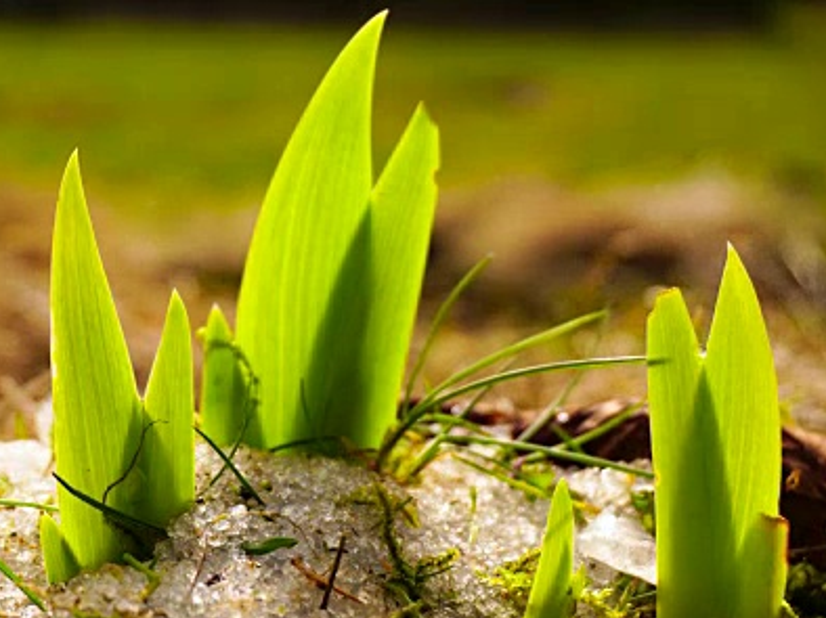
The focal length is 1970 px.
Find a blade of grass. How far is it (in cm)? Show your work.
Location: (552, 453)
Edges: (445, 436), (653, 474)
Size in the image = √((653 - 445)² + (474 - 436)²) = 211 px
True size ≈ 4.5 cm
Distance from the camera = focal length × true size / size in the image = 1970 × 4.5 / 211 = 42.0 cm
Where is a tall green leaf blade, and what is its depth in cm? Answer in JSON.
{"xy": [747, 464], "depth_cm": 37.1}
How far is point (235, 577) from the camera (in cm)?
38.0
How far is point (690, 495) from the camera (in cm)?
37.1
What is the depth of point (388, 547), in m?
0.400
